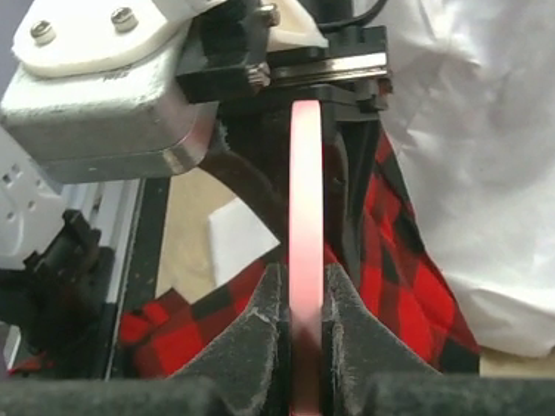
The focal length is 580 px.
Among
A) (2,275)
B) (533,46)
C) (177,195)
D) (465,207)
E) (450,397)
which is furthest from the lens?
(177,195)

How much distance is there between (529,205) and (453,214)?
0.233ft

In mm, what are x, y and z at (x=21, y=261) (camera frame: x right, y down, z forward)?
(-189, 40, 438)

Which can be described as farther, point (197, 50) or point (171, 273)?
point (171, 273)

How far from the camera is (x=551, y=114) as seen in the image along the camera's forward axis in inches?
20.95

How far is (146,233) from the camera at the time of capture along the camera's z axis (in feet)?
2.188

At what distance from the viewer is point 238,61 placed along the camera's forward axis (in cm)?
11.6

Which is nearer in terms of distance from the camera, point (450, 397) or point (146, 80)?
point (450, 397)

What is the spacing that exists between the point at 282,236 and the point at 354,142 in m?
0.049

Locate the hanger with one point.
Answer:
(304,189)

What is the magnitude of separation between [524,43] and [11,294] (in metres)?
0.482

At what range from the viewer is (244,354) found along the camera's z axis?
0.087 meters

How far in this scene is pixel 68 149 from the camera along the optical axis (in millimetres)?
129

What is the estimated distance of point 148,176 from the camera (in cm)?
13.3

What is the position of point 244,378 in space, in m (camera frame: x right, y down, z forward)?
(-0.004, 0.023, 0.077)

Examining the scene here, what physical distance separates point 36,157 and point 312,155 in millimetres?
63

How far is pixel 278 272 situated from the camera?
13.4cm

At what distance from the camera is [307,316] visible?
0.104 metres
